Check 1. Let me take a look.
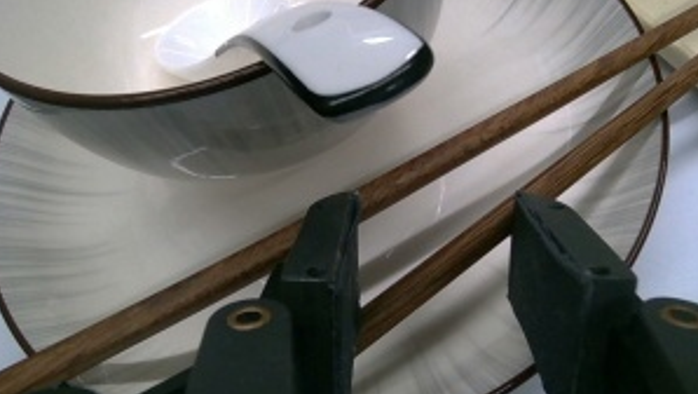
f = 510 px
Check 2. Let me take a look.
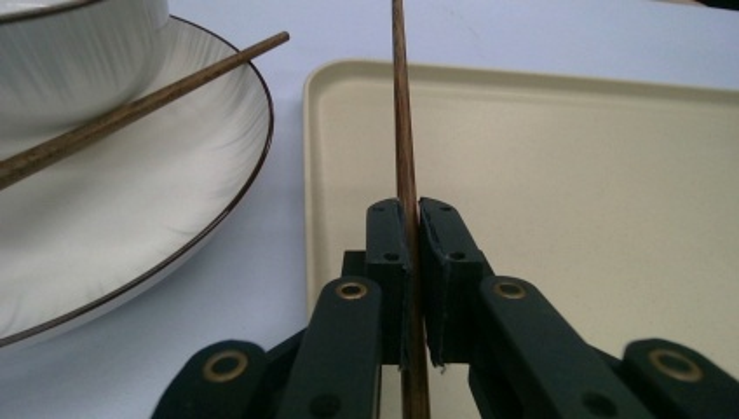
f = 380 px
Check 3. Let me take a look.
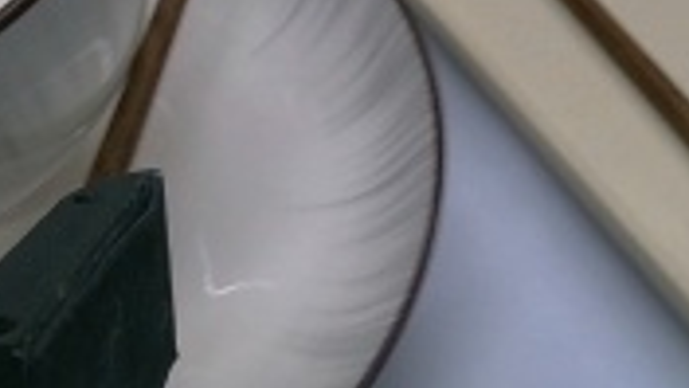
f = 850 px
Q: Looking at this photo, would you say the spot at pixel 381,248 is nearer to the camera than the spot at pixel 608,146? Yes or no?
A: yes
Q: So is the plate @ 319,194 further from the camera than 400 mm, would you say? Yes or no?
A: no
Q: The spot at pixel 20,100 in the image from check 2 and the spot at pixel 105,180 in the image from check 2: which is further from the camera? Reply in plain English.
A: Probably the spot at pixel 105,180 in the image from check 2.
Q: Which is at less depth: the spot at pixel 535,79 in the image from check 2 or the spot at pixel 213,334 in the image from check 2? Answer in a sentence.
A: The nearer one is the spot at pixel 213,334 in the image from check 2.
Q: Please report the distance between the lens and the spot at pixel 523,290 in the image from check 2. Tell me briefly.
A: About 70 mm from the camera.
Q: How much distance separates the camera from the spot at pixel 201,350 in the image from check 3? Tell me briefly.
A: Depth: 159 mm.
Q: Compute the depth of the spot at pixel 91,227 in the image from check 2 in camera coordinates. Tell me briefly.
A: Looks like 134 mm.
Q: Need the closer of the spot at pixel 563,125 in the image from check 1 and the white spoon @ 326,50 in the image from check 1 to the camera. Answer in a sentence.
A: The white spoon @ 326,50 in the image from check 1 sits closer.
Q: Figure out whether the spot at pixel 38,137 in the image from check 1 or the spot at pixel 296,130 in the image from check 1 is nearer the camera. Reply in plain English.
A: Going with the spot at pixel 296,130 in the image from check 1.
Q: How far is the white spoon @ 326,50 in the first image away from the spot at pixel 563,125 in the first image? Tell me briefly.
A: Looks like 101 mm.
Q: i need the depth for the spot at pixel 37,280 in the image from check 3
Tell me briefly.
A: Roughly 76 mm from the viewpoint.
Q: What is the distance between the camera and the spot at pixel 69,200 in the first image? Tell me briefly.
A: 157 mm or so.
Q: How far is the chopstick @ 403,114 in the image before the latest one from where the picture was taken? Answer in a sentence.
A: That's 126 mm.
